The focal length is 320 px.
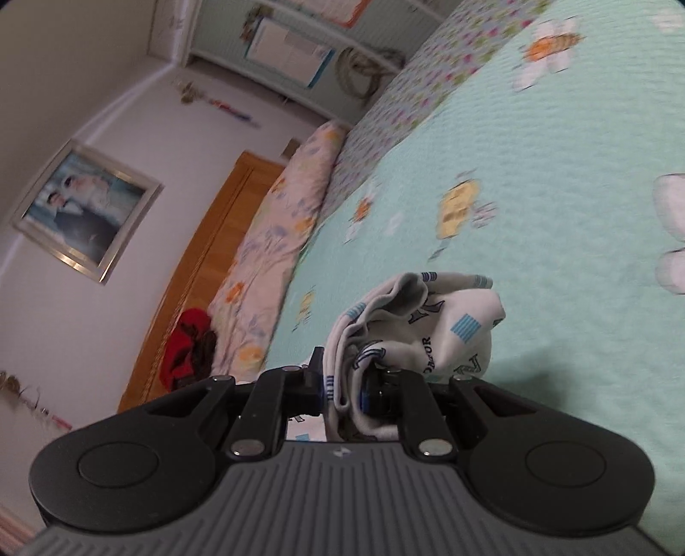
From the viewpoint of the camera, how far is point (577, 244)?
208 millimetres

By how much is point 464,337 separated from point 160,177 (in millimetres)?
2210

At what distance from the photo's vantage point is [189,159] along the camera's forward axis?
1927 mm

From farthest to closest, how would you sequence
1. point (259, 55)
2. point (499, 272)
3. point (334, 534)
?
point (259, 55) → point (499, 272) → point (334, 534)

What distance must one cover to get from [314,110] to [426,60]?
1.765m

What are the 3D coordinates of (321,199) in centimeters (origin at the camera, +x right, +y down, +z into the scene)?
(-10.9, -36.7, 143.3)

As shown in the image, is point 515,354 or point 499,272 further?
point 499,272

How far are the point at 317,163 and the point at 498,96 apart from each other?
1179 mm

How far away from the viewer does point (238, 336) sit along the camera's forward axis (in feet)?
3.674

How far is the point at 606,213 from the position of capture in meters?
0.188

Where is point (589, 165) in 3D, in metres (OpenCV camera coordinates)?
(0.236, -0.110, 0.225)

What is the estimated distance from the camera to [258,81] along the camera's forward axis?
2.290 m

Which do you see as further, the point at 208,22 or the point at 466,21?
the point at 208,22

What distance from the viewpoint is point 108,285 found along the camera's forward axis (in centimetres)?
146.0

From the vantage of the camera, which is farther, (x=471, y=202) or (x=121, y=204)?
(x=121, y=204)

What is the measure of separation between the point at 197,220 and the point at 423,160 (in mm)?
1651

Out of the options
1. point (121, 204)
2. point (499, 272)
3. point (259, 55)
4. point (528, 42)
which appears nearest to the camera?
point (499, 272)

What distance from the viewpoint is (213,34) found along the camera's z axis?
1868mm

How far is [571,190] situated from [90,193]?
7.491 feet

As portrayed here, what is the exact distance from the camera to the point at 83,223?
56.92 inches

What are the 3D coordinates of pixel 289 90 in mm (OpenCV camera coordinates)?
(-467, -1595, 2321)

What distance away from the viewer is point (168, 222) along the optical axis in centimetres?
174.0

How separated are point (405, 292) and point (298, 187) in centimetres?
140.6
